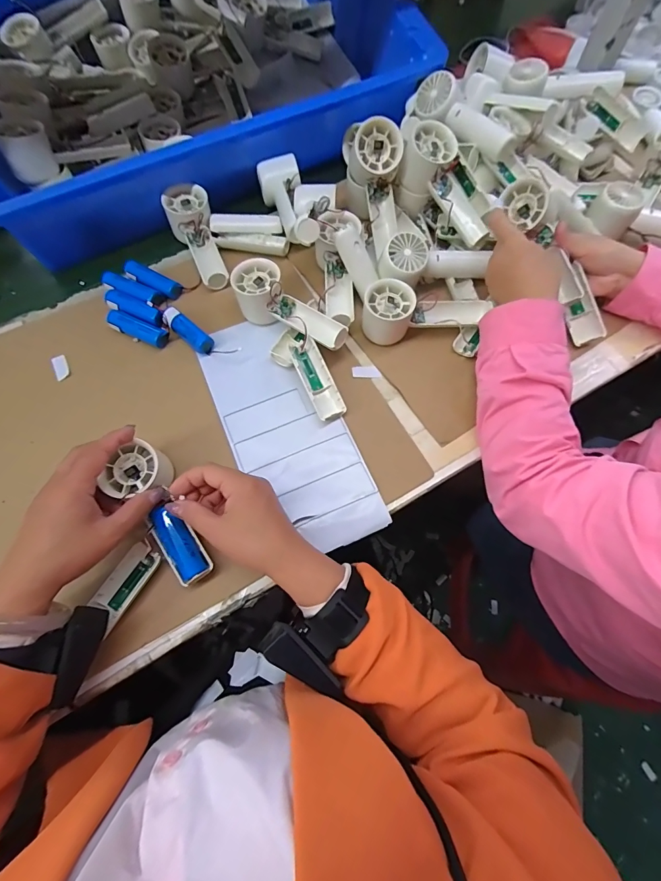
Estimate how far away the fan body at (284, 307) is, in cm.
45.5
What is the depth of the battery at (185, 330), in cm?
47.0
